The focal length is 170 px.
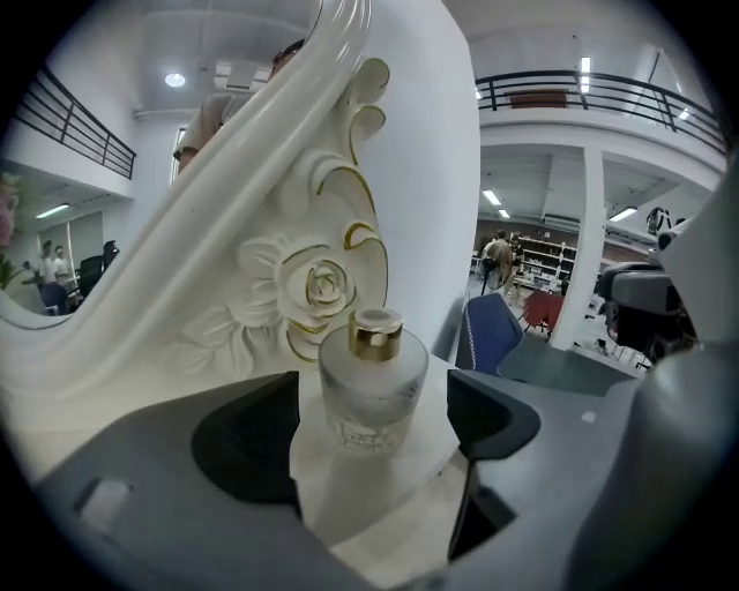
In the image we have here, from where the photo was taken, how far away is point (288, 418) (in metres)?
0.085

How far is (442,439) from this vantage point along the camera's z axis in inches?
4.61

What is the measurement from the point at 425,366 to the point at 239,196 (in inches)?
5.65

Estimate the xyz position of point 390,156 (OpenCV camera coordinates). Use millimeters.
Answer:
(28, -196, 209)

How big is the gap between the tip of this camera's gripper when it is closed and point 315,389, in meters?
0.074

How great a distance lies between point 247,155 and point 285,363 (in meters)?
0.155

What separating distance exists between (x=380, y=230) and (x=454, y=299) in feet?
1.441

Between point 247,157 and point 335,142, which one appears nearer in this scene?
point 247,157

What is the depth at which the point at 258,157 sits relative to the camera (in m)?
0.076

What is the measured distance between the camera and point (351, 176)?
12.5 centimetres

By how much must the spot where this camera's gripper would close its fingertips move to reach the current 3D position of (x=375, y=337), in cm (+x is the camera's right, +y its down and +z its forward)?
(-0.6, -3.1, -2.4)

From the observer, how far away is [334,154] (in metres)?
0.112

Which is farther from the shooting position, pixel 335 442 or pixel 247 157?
pixel 335 442

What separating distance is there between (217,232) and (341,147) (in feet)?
0.366

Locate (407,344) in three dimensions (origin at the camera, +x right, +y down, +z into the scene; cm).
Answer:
(2.1, 3.0, 10.1)

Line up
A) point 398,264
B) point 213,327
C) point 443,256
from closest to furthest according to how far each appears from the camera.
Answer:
1. point 213,327
2. point 398,264
3. point 443,256

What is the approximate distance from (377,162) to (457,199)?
1.013 feet

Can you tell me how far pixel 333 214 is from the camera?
13.2 cm

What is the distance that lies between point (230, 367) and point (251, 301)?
5.8cm

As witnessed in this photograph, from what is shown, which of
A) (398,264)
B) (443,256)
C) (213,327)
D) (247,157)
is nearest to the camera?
(247,157)

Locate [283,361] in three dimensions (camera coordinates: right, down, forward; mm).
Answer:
(-76, 59, 136)

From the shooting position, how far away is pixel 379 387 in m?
0.080

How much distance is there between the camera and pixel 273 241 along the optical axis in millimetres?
108

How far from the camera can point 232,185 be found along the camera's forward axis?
73mm

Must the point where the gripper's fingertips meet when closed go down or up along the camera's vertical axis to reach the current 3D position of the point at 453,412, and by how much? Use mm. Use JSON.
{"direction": "down", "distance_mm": 20}

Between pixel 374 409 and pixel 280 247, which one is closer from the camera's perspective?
pixel 374 409

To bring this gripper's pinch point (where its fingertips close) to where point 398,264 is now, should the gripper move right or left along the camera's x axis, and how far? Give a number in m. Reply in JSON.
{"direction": "right", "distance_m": 0.038}
